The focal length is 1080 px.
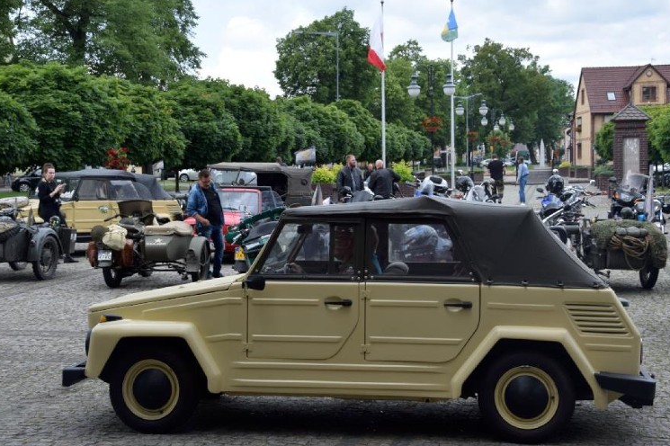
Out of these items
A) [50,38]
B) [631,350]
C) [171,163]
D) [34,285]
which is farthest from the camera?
[50,38]

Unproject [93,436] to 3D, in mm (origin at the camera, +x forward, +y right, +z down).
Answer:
(7327, -1645, 1453)

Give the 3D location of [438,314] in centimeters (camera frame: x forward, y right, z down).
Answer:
(701, 67, 60)

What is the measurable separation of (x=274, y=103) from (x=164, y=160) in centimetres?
1038

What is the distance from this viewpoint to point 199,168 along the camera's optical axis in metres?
49.7

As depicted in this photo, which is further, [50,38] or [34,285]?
[50,38]

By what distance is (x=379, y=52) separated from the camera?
36.7m

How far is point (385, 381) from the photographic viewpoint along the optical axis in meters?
7.03

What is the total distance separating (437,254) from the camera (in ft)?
23.7

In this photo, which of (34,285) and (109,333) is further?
(34,285)

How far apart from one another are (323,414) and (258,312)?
45.9 inches

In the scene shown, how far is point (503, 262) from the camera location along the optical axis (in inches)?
280

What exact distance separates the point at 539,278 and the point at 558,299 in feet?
0.68

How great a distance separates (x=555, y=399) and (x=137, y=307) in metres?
2.87

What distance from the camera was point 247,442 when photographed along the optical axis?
280 inches

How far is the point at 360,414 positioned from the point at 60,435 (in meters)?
2.14

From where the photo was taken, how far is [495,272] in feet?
23.3

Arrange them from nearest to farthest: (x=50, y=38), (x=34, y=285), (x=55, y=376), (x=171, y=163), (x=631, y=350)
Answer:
1. (x=631, y=350)
2. (x=55, y=376)
3. (x=34, y=285)
4. (x=171, y=163)
5. (x=50, y=38)

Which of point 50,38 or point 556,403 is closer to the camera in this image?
point 556,403

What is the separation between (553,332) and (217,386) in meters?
2.23

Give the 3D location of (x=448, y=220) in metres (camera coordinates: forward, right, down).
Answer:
(7.27, 0.77, -0.02)

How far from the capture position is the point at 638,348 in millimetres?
6868

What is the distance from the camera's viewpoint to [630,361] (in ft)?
22.5
